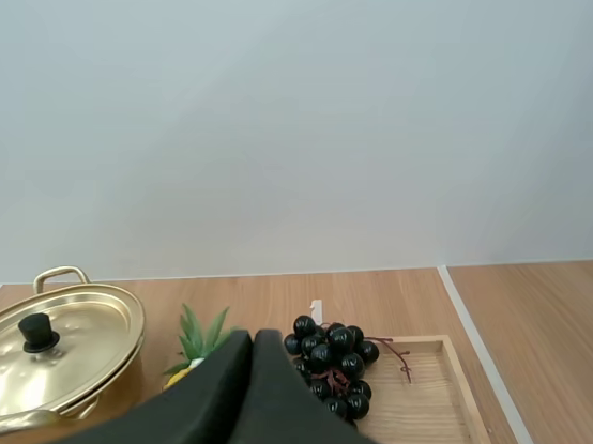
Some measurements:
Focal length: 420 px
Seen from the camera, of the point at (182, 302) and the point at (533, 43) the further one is the point at (182, 302).
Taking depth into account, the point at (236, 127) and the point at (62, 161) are 21.1 centimeters apart.
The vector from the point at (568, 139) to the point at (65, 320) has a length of 55.3 centimeters.
